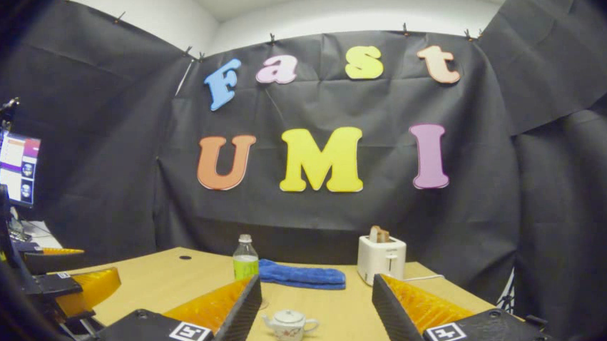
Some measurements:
Query: Tell me the distance from the camera to the bottle @ column 245, row 259.
Result: Approximately 485 millimeters.
Query: Depth of the teapot @ column 288, row 325 from the viewer?
Result: Approximately 313 millimeters.
Query: The spot at pixel column 266, row 230 is how far from the camera?
Result: Approximately 968 millimeters.
Query: Need to know if the spot at pixel column 189, row 153 is further from the camera than the spot at pixel column 374, row 244.
Result: Yes.
Query: Give the depth of the spot at pixel column 414, row 99 relative to the camera.
Result: Approximately 940 millimeters.
Query: What is the Euclidean distance between the bottle @ column 245, row 259 and the teapot @ column 288, row 325?
Result: Approximately 216 millimeters.
Query: distance between the spot at pixel column 195, row 230 and the spot at pixel column 266, row 230?
Result: Approximately 404 millimeters.
Query: Distance of the spot at pixel column 172, row 123 relative to the spot at pixel column 430, row 194?
Result: Approximately 1464 millimeters.
